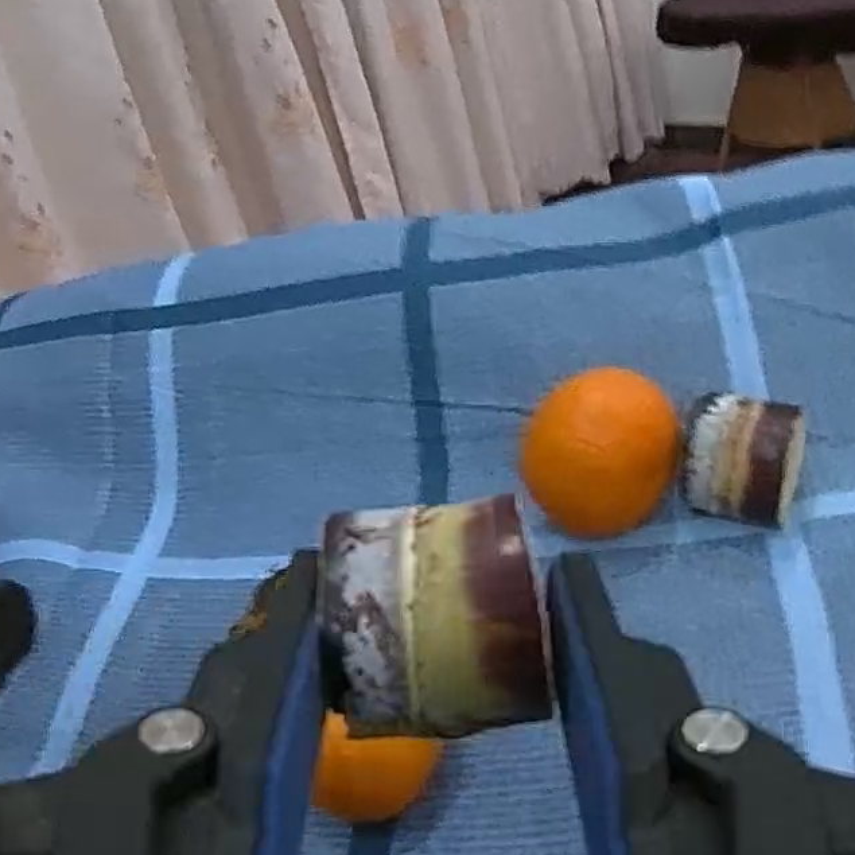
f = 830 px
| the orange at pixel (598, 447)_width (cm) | 4.3 |
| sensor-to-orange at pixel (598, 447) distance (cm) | 21.9 |
